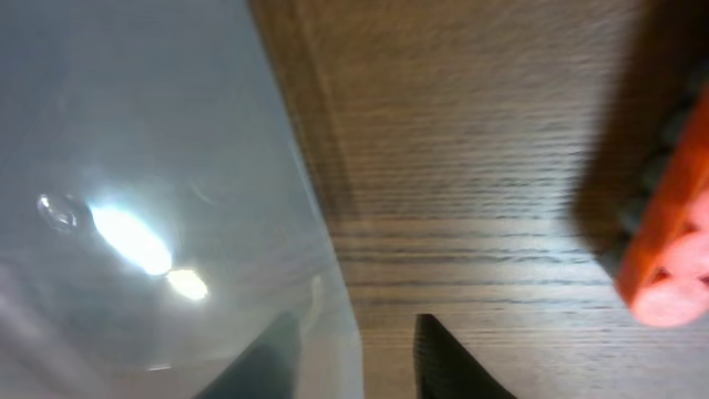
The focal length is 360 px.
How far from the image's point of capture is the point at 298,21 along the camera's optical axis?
9.0cm

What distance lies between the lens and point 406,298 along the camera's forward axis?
133 millimetres

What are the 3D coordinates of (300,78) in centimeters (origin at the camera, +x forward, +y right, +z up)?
(9.6, -1.4, 3.2)

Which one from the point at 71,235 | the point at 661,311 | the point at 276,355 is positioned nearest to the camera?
the point at 276,355

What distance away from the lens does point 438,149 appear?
10.3 cm

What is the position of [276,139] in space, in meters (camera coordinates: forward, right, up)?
(0.105, -0.022, 0.017)

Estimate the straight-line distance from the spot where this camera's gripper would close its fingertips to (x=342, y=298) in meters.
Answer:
0.041

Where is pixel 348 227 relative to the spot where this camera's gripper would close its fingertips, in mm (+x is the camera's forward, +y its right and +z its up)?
(24, -1, 25)

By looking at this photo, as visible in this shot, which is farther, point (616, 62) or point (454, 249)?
point (454, 249)

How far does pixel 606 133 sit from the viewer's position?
0.097m

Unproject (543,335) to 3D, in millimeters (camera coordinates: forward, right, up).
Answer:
(137, 74, -53)

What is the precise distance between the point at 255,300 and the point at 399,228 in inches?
2.57

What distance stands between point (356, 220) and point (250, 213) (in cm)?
3.5

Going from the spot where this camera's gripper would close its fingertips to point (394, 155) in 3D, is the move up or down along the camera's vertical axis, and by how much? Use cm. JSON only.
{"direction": "up", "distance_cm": 4.7}

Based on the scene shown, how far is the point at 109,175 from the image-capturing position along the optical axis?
0.117 metres

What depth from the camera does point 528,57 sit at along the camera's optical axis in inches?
3.53

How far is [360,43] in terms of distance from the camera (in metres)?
0.091

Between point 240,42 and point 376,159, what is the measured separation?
4.8 centimetres

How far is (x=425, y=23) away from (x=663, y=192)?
7.3 cm

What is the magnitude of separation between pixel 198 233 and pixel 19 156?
6.1 centimetres

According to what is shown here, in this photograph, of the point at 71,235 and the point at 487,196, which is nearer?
the point at 487,196

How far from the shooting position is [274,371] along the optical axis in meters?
0.071

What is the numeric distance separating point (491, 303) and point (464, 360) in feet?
0.233

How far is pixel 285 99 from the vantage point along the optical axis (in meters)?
0.099

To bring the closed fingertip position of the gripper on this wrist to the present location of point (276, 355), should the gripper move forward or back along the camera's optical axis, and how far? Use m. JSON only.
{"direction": "back", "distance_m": 0.022}

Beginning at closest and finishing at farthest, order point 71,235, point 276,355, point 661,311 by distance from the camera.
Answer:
point 276,355
point 661,311
point 71,235
